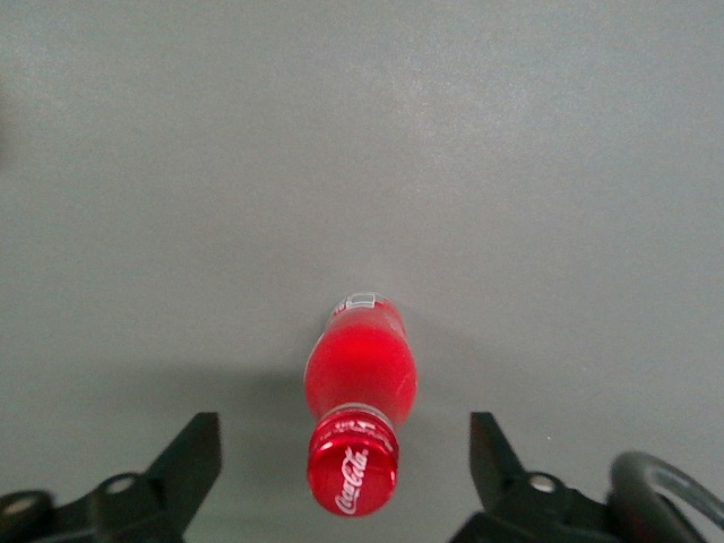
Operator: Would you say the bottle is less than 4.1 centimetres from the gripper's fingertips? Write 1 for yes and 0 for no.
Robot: 1
